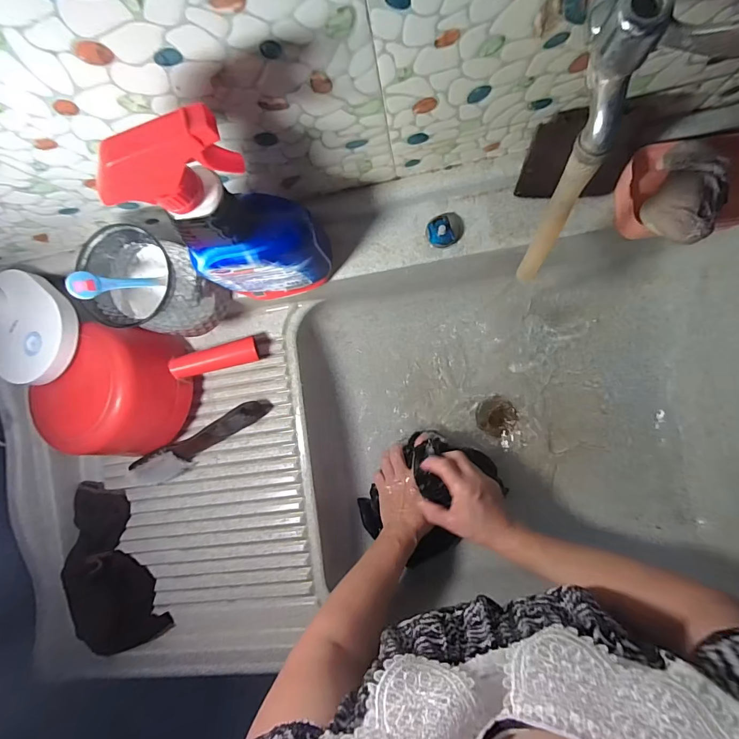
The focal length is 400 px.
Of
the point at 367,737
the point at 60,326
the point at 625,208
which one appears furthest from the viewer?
the point at 60,326

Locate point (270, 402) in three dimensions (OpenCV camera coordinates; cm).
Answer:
(-13.8, 4.6, 56.3)

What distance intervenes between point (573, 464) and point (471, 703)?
1.481 ft

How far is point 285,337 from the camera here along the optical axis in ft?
1.864

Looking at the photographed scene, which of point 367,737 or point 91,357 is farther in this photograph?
point 91,357

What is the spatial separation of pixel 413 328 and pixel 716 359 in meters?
0.399

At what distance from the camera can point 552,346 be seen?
2.062 feet

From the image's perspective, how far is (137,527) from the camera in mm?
583

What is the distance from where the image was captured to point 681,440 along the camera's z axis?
22.52 inches

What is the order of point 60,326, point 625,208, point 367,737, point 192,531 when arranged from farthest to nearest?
1. point 192,531
2. point 60,326
3. point 625,208
4. point 367,737

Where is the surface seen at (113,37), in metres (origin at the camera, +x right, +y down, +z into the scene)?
(-0.142, -0.183, 0.223)

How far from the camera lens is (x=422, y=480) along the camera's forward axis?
57.2 cm

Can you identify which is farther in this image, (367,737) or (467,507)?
(467,507)

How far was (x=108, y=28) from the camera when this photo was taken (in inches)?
8.51

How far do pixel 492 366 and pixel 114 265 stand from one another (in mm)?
533

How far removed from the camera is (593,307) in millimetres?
606

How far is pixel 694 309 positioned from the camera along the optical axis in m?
0.537

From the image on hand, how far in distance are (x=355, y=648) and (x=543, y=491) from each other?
0.383 m

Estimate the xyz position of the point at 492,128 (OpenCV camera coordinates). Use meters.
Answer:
(0.114, -0.224, 0.374)

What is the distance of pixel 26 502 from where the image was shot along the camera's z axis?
54.5 cm

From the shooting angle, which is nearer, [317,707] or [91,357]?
[317,707]

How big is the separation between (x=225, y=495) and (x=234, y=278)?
30.7 cm

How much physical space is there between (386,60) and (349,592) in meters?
0.487
